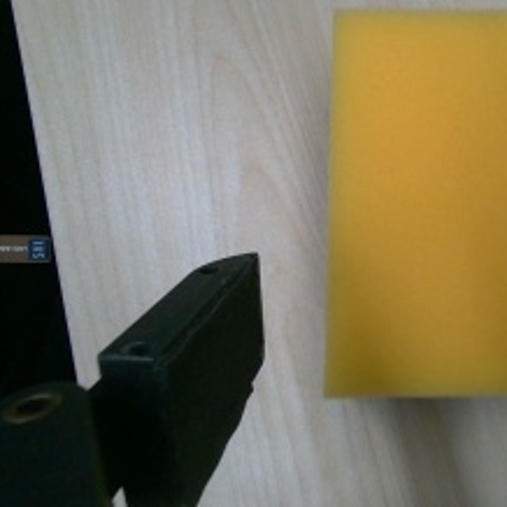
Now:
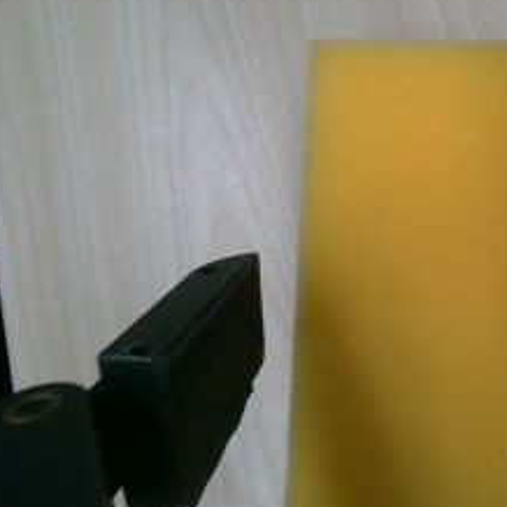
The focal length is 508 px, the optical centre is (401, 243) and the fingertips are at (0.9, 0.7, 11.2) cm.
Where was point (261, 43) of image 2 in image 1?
[279, 23]
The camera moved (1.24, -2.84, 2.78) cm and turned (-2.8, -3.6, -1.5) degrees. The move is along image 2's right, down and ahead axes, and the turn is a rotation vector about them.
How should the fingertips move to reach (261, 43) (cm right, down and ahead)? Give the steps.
In image 1: (279, 23)
Lens distortion: small
Without the rotation = (279, 23) rotated by (2.8, 3.6, 1.5) degrees = (316, -7)
Shift in x = 316 − 261 = 55 px
Pixels from centre = 316 − 401 = -85 px
Depth = (focal length × move right − pixels from centre × move ahead) / shift = (508 × 1.24 − (-85) × 2.78) / 55 = (629.92 − (-236.3)) / 55 = 866.22 / 55 = 15.7 cm
Right of the camera = (x − centre x) × depth / focal length = (261 − 401) × 15.7 / 508 = -4.3 cm
Down from the camera = (y − centre y) × depth / focal length = (43 − 243) × 15.7 / 508 = -6.2 cm
Offset = (right, down, depth) − fingertips = (-4.3, -6.2, 15.7) − (0.9, 0.7, 11.2) = (-5.2, -6.9, 4.5) cm
Is that point where the fingertips would close? no
